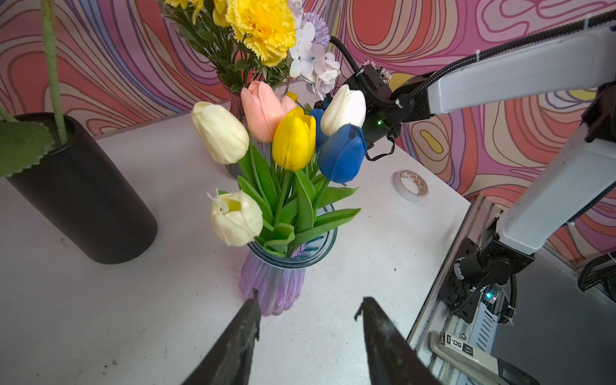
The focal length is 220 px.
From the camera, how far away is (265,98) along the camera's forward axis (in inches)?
6.43

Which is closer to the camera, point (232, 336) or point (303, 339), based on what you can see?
point (232, 336)

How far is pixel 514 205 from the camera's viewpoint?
1.231 ft

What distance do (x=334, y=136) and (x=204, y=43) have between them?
0.272 meters

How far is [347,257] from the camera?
17.66 inches

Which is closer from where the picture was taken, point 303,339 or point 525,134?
point 303,339

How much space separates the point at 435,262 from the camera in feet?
1.622

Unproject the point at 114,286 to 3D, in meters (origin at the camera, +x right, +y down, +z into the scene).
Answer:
(-0.299, 0.140, 0.329)

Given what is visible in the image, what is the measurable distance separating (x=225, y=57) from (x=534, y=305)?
0.774 m

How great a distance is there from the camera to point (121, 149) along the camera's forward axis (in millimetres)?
472

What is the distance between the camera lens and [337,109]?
183 millimetres

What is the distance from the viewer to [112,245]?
30.9 centimetres

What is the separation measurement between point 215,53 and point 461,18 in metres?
0.606

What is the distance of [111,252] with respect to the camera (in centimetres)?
31.8

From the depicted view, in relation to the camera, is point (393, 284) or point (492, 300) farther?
point (492, 300)

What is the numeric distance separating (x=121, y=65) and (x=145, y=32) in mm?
83

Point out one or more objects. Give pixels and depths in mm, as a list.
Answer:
- ribbed purple vase [273,283]: 275 mm

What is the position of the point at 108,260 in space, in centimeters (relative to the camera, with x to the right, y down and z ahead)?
(-30.5, 10.1, 32.7)
